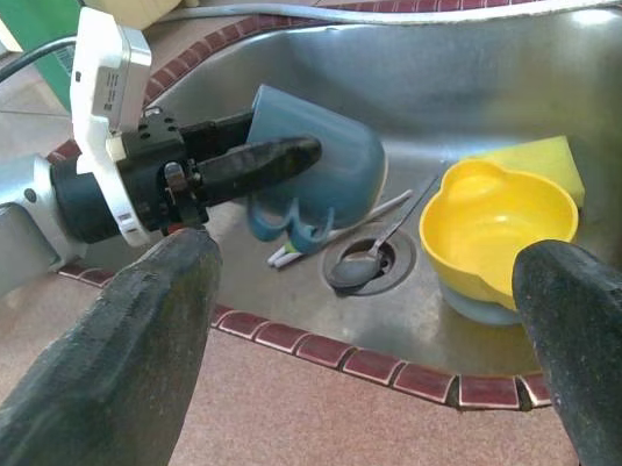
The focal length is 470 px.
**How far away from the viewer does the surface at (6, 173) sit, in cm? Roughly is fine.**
Around 23 centimetres.

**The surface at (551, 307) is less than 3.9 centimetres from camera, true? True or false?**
False.

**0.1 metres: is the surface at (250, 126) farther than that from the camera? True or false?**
True.

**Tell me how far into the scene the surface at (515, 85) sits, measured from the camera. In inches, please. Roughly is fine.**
Around 15 inches.

